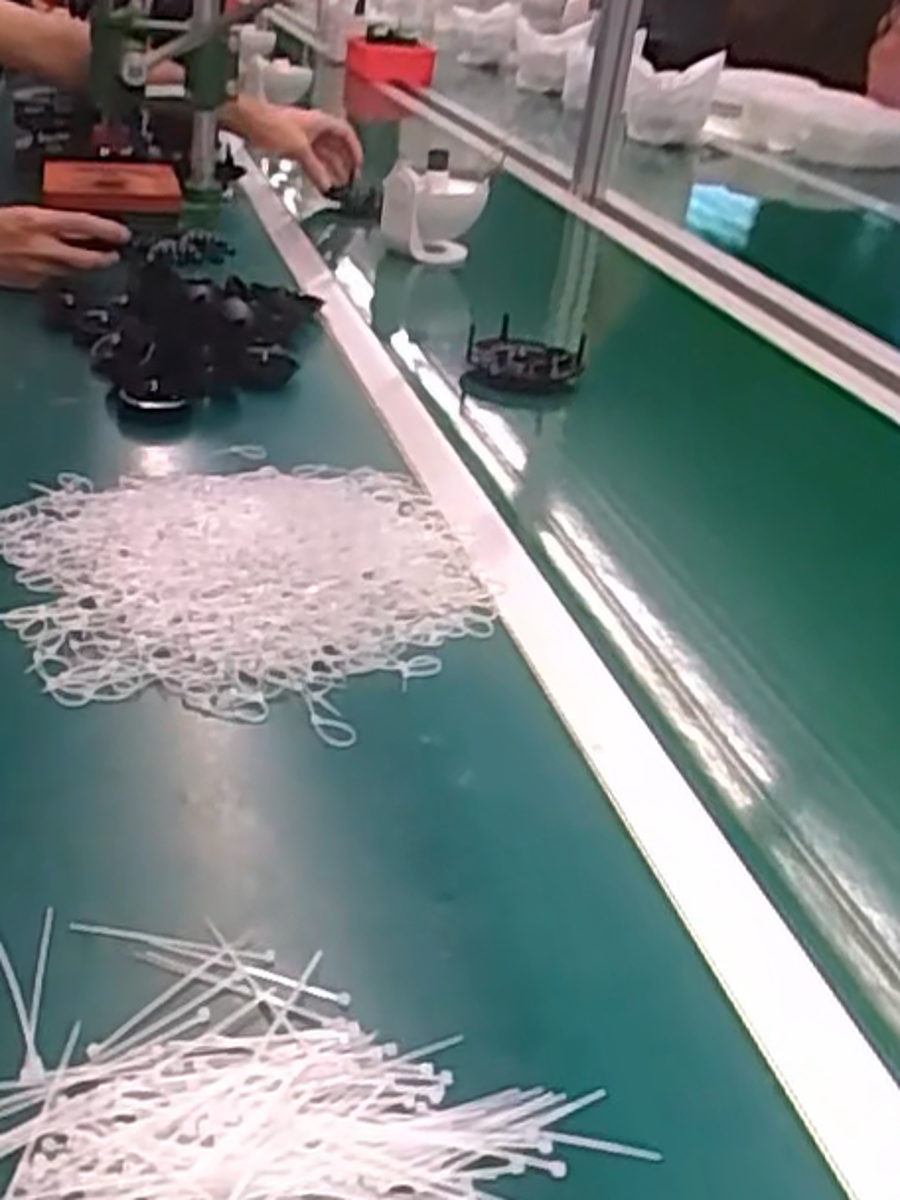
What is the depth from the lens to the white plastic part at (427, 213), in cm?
141.4
